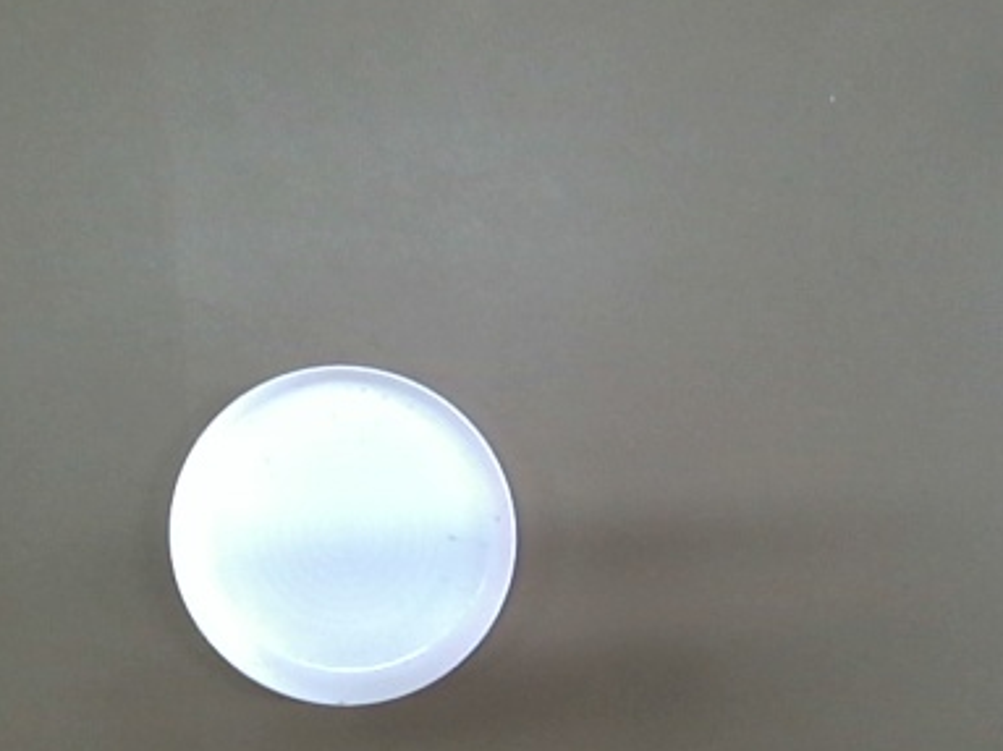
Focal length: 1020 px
**Does the plate at (344, 516) have a width larger than 4 inches? Write 1 for yes and 0 for no.**
1

